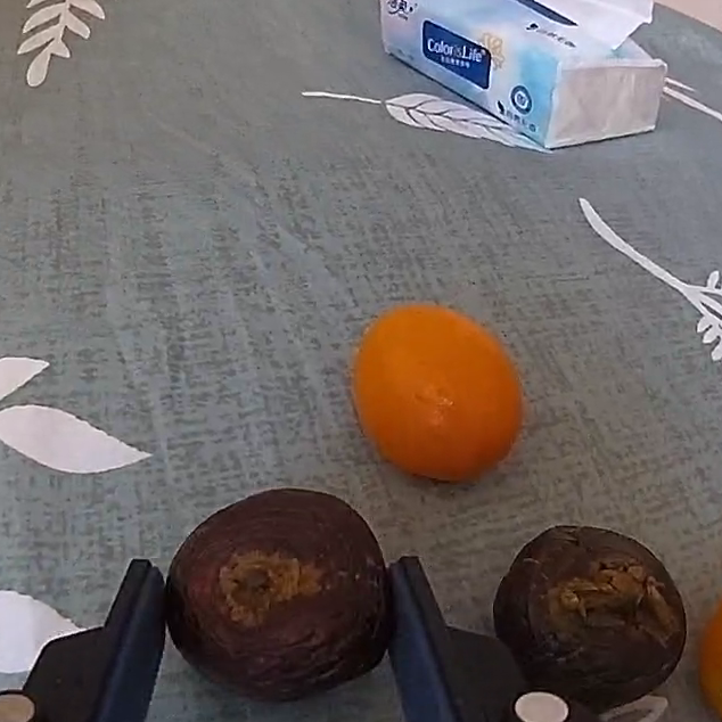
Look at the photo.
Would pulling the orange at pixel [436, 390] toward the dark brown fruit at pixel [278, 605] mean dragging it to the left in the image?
yes
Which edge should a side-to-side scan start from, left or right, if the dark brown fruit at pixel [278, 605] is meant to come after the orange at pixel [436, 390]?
right
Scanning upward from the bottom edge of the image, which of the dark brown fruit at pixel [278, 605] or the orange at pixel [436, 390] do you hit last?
the orange
